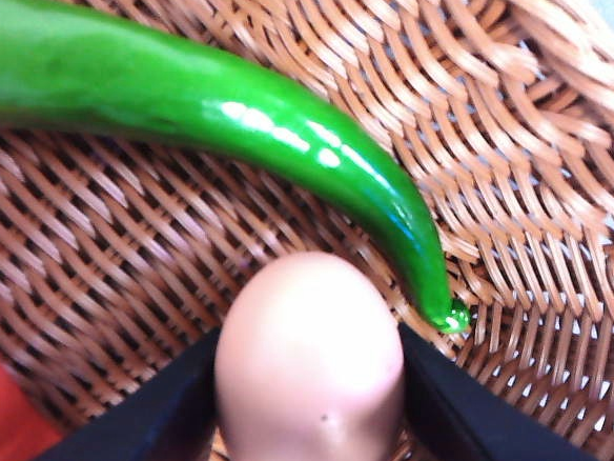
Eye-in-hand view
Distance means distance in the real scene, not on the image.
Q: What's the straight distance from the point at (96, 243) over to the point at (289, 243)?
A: 5.1 cm.
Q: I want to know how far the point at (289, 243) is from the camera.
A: 13.6 cm.
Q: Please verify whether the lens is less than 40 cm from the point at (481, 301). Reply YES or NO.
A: YES.
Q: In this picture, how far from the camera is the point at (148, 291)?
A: 13.0 cm.
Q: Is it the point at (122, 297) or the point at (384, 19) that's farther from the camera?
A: The point at (122, 297).
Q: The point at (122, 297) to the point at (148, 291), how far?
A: 0.7 cm.
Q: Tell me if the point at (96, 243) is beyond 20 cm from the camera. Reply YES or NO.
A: NO.
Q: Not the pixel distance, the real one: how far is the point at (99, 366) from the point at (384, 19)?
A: 11.4 cm.
